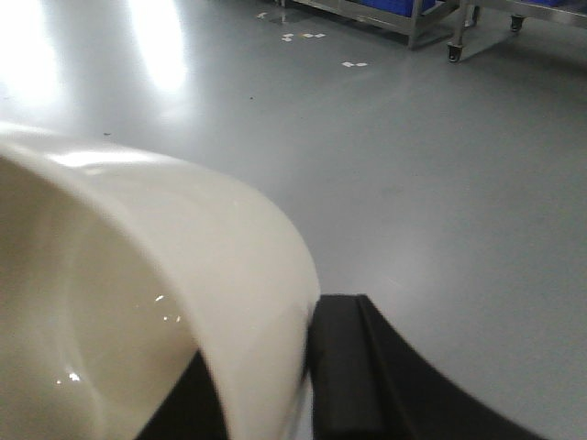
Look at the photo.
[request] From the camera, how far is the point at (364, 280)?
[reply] 1359 mm
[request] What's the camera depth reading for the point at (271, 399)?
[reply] 97 mm
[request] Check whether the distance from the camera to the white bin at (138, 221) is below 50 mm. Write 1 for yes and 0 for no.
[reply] 0
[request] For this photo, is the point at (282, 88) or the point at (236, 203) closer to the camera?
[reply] The point at (236, 203)
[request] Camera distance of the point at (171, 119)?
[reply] 2205 mm
